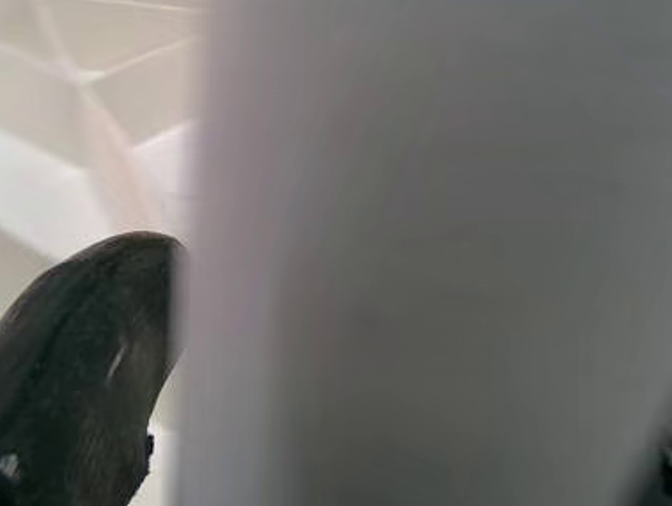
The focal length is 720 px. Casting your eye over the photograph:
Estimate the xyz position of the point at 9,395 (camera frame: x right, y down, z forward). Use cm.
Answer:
(-2.8, 1.2, 6.2)

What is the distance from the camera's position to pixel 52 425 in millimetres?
63

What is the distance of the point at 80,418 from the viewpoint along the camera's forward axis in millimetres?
67

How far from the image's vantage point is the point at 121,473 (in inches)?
2.90

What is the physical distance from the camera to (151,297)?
8.1cm

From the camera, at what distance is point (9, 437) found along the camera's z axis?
0.060 meters

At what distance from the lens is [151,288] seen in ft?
0.266

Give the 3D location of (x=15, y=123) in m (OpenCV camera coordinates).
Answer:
(-0.093, -0.038, 0.205)

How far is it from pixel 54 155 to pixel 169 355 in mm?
131

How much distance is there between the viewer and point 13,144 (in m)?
0.197

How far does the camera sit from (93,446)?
0.068m

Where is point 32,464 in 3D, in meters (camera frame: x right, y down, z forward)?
(-0.025, 0.017, 0.061)

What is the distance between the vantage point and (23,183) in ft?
0.595
